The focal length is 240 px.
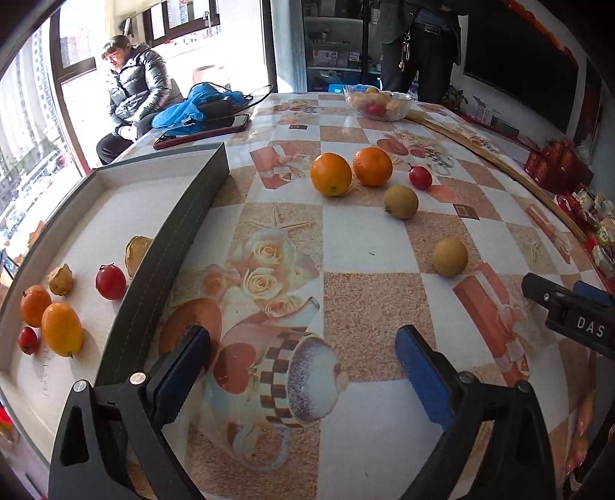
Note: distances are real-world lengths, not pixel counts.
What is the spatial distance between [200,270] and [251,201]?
0.244 feet

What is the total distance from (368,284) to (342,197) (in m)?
0.086

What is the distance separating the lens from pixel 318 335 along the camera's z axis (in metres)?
0.118

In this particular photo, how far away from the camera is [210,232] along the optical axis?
6.60 inches

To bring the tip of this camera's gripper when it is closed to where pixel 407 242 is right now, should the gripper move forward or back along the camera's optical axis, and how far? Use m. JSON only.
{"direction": "forward", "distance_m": 0.027}

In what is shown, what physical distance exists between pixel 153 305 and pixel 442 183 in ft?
0.919

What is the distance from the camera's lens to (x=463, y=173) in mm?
229

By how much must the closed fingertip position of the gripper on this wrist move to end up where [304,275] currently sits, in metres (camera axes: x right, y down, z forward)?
(0.001, -0.027, 0.011)

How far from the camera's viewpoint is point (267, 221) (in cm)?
17.2

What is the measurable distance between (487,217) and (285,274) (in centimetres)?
20.4

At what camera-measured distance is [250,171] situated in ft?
0.724

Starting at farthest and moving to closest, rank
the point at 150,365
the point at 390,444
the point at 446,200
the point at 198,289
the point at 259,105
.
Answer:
the point at 259,105, the point at 446,200, the point at 198,289, the point at 150,365, the point at 390,444

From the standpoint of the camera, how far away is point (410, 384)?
0.098m

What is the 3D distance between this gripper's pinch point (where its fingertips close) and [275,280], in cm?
2.9

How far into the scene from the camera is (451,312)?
12.2cm

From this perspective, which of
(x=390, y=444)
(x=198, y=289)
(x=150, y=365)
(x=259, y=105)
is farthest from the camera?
(x=259, y=105)

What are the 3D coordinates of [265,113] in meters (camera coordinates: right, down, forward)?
(-0.067, -0.267, 0.361)

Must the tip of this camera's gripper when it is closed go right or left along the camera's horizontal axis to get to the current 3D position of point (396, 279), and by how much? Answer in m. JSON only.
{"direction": "right", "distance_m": 0.058}

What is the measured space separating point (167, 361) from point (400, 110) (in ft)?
1.411

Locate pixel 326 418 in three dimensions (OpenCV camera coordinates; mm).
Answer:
(11, 71, 91)

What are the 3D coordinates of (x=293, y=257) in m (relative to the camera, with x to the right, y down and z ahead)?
(-0.005, -0.003, 0.150)

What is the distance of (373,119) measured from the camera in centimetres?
33.6

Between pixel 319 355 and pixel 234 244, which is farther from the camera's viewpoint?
pixel 234 244

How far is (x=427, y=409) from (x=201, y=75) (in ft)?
6.007

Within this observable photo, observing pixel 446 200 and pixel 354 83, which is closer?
pixel 446 200

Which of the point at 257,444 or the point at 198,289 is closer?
the point at 257,444

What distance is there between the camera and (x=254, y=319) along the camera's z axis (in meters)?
0.123
